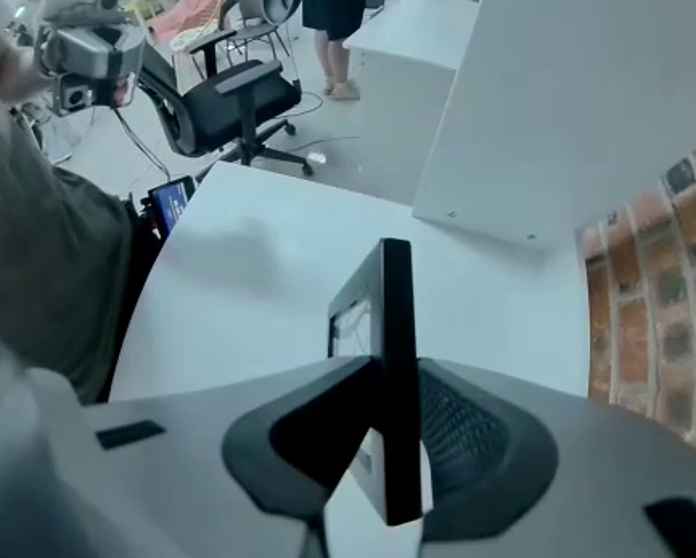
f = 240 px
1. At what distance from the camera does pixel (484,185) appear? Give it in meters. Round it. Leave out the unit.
0.24
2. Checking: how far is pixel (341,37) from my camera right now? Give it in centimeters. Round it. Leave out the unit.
106
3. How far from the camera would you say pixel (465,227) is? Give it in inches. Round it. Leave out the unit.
13
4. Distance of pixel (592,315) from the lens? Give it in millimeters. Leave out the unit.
257
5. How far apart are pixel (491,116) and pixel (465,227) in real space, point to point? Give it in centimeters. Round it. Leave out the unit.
19
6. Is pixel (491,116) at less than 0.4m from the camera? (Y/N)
Y
